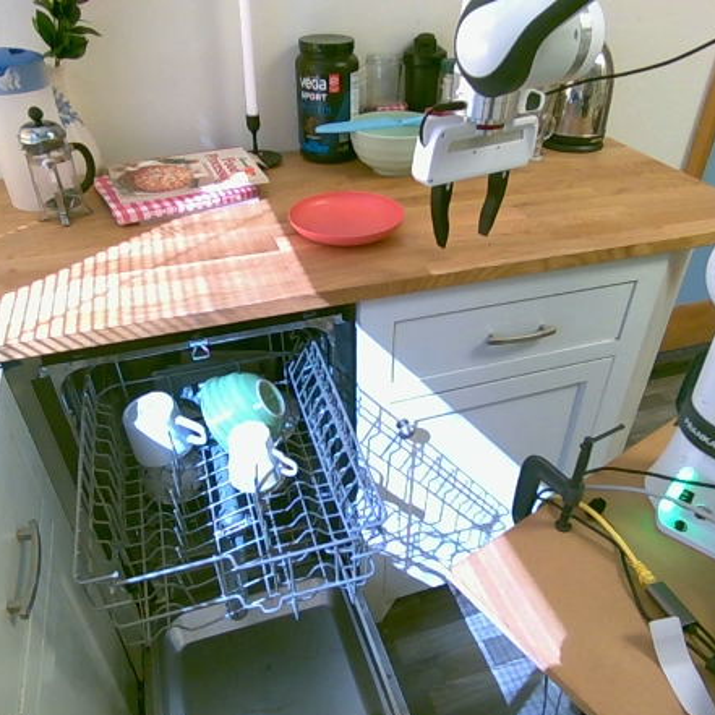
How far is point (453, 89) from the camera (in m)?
0.781
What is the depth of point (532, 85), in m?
0.667
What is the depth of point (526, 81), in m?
0.650
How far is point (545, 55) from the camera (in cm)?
63.4
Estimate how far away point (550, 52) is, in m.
0.637
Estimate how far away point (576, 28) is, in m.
0.648
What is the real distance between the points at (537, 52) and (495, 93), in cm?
5.4
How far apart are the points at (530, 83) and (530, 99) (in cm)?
15.6
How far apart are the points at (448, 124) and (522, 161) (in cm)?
15.8
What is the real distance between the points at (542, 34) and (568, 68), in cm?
9.7
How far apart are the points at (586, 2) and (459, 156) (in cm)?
25.5
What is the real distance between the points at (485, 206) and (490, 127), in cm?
13.6
